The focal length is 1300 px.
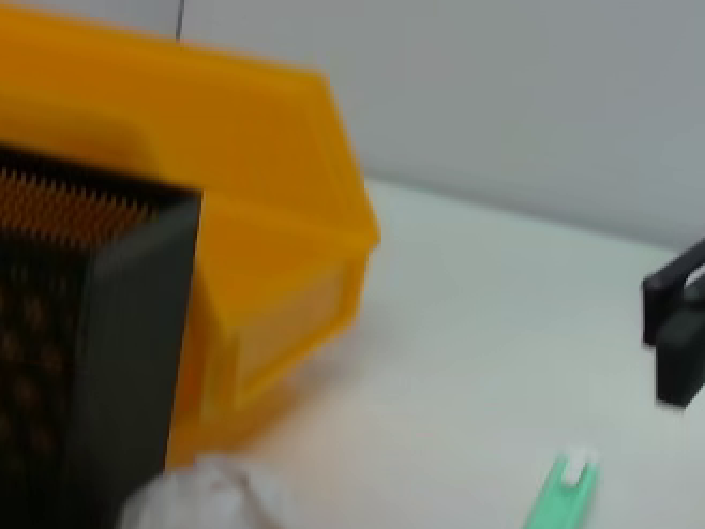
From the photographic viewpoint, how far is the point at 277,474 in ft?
1.448

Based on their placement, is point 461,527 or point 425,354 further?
point 425,354

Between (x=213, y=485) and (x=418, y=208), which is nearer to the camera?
(x=213, y=485)

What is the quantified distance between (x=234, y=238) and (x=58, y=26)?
11.5 centimetres

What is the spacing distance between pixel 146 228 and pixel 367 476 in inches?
6.25

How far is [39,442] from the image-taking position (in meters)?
0.313

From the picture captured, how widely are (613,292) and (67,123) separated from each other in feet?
1.231

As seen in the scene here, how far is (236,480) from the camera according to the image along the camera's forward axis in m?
0.338

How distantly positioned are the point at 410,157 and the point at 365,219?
13.46 inches

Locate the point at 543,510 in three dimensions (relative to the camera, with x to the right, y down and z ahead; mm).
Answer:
(61, 79, 427)

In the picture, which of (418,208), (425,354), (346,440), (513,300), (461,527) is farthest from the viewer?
(418,208)

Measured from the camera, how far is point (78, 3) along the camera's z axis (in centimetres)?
75.9

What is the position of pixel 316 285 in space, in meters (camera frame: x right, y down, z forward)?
(-0.013, 0.008, 0.466)

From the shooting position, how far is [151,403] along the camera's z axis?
35.9cm

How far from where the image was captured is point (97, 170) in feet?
1.212

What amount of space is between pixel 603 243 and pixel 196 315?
437 mm

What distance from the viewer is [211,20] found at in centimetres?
86.4

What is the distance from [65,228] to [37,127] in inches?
1.67

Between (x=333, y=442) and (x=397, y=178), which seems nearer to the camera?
(x=333, y=442)

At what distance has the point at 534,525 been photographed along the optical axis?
418 mm

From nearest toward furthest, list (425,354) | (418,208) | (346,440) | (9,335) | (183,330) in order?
(9,335) → (183,330) → (346,440) → (425,354) → (418,208)

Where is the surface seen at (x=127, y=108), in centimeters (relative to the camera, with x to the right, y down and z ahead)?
(-9.2, -6.4, 52.9)

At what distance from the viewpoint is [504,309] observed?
2.087 feet
